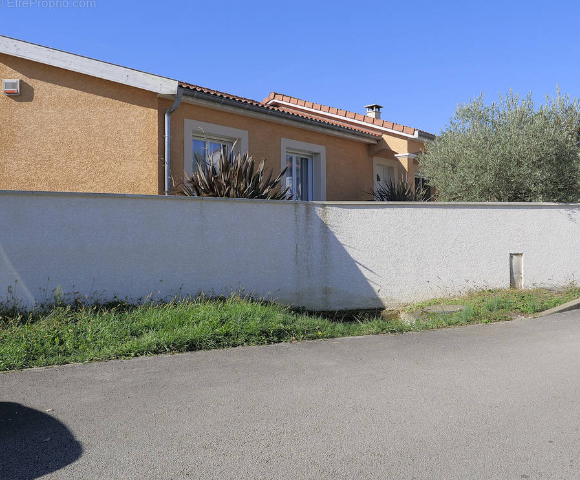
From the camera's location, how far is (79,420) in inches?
153

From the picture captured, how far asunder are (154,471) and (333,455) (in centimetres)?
108

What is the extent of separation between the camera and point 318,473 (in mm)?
3077

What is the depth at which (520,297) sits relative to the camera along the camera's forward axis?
9063 mm

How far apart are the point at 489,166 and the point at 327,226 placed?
159 inches

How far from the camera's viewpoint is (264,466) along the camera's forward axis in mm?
3157

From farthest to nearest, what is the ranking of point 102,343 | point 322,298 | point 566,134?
point 566,134
point 322,298
point 102,343

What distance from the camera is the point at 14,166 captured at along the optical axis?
9.09 meters

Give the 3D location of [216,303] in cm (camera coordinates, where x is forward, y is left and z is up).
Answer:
(749, 104, -89)

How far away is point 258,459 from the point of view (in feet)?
10.7

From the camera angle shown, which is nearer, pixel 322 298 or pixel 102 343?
pixel 102 343

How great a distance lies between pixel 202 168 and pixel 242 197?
5.17 ft

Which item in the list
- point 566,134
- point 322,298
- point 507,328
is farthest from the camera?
point 566,134

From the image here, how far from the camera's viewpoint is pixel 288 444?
3.46m

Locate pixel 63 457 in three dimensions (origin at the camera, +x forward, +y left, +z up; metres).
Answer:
(3.27, 1.39, -1.34)

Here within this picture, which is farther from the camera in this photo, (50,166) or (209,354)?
(50,166)

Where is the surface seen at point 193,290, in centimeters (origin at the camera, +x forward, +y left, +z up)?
(782, 142, -74)

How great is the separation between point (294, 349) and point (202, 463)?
293 centimetres

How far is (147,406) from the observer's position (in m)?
4.17

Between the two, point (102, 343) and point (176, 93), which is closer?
point (102, 343)

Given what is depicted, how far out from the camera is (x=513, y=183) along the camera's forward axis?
1073cm

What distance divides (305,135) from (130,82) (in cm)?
447

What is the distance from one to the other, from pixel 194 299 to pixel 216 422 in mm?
4011
